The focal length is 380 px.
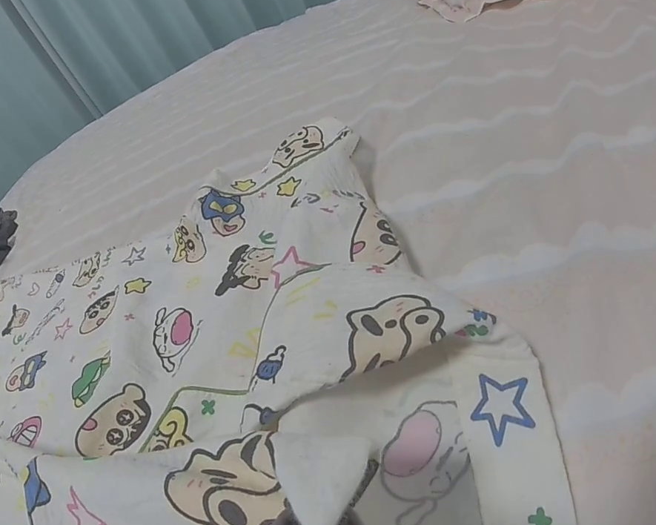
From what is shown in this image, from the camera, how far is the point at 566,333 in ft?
0.485

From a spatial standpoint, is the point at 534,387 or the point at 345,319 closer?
the point at 534,387

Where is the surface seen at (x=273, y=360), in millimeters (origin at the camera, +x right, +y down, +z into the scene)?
(-24, 43, 165)

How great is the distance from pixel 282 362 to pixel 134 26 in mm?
1695

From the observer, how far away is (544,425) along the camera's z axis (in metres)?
0.119

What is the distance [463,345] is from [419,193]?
0.415 feet

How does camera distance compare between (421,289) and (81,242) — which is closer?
(421,289)

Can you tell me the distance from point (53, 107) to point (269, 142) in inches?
67.84

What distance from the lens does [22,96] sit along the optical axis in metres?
1.421

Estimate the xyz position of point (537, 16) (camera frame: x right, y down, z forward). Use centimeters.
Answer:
(27.0, -32.2, 42.5)

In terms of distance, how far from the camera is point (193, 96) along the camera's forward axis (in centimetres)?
77.4

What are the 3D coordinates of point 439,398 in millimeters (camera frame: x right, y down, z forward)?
(46, 54, 146)

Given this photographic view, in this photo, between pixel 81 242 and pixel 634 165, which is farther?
pixel 81 242

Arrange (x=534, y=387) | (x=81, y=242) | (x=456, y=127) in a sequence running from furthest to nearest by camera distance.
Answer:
1. (x=81, y=242)
2. (x=456, y=127)
3. (x=534, y=387)

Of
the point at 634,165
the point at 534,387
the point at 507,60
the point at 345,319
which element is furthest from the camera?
the point at 507,60

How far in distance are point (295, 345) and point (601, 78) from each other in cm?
33.2

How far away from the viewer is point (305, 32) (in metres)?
0.804

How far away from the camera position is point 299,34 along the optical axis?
0.809 metres

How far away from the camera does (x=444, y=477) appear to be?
0.126 metres

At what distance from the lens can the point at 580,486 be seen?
107 mm

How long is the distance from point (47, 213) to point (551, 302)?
826 millimetres

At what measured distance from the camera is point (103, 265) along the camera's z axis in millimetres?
355

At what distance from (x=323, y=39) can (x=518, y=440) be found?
737 mm
